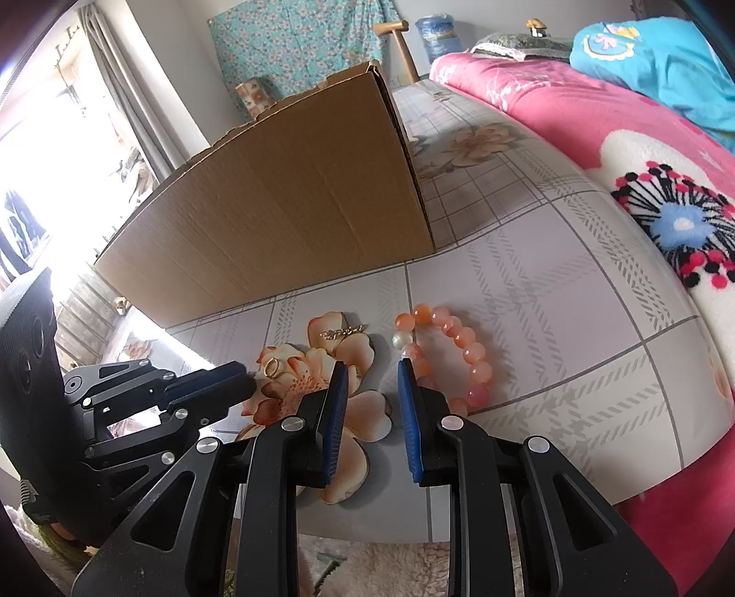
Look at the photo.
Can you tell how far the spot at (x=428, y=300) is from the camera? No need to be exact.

Approx. 6 in

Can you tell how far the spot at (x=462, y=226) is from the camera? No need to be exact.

Approx. 7 in

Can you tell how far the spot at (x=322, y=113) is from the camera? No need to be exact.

Approx. 4 in

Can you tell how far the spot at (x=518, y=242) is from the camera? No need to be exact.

Approx. 5 in

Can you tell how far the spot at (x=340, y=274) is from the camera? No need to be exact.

Approx. 7 in

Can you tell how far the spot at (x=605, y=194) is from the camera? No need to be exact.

Approx. 5 in

